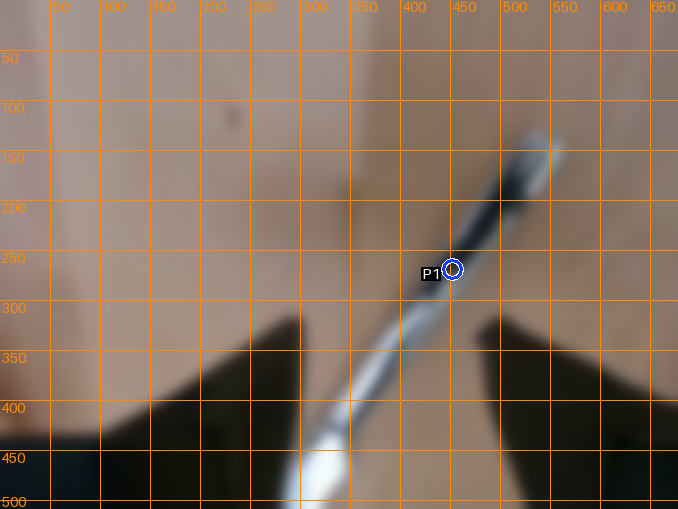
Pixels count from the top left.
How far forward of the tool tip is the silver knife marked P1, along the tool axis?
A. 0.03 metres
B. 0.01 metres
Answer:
A
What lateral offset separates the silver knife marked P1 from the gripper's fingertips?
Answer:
0.02 metres to the right.
